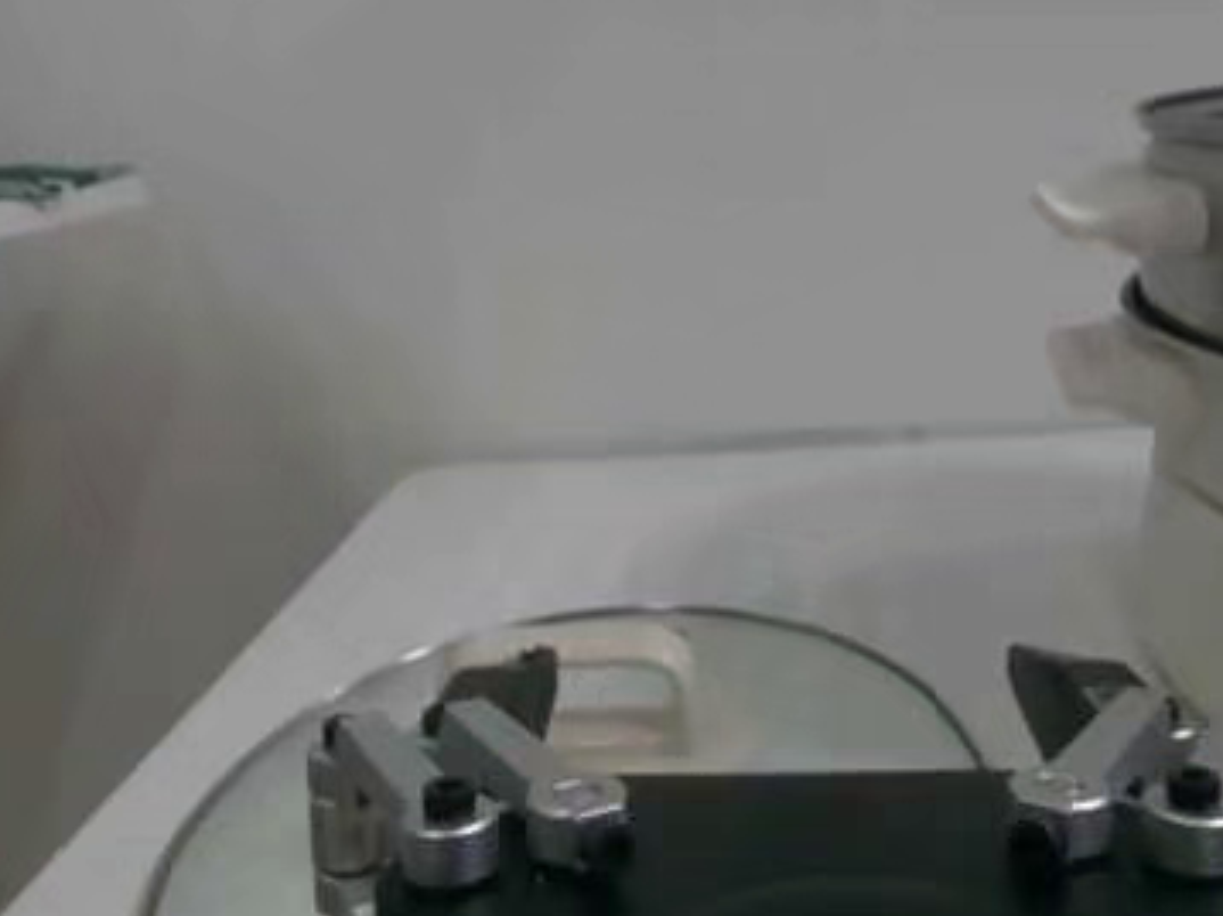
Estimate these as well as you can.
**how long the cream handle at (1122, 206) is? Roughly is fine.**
5 cm.

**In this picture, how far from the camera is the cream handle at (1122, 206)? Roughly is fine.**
37 cm.

